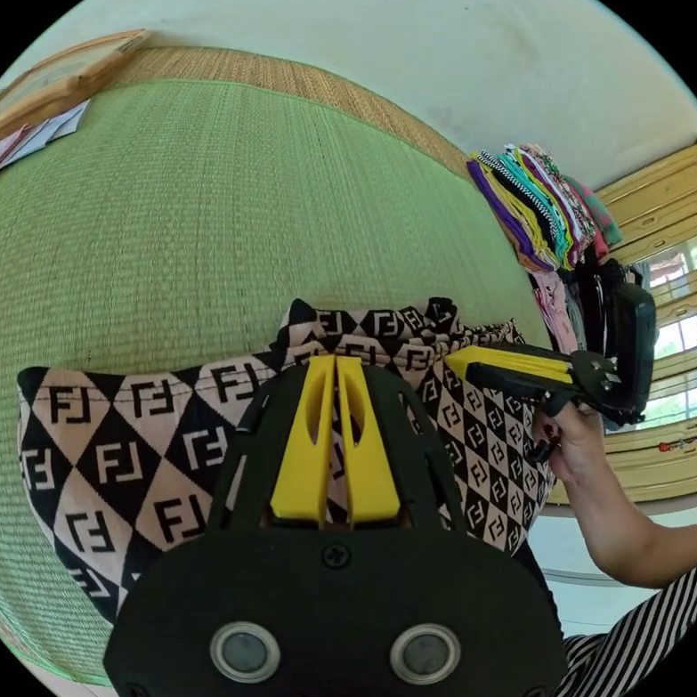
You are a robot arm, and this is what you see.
farther from camera: the spot at column 220, row 253 than the spot at column 451, row 279? Reply YES or NO.

NO

farther from camera: the spot at column 190, row 573 than the spot at column 255, row 259? Reply YES or NO.

NO

farther from camera: the spot at column 161, row 230 than the spot at column 207, row 204? Reply YES or NO.

NO

Camera distance of the spot at column 536, row 218, in centimetres? Tell me briefly.

Somewhere near 62.7 cm.

What distance is there between the spot at column 255, row 259 and the spot at column 451, row 279, in centimetres? Tell me briefly.

Approximately 31.7 cm.

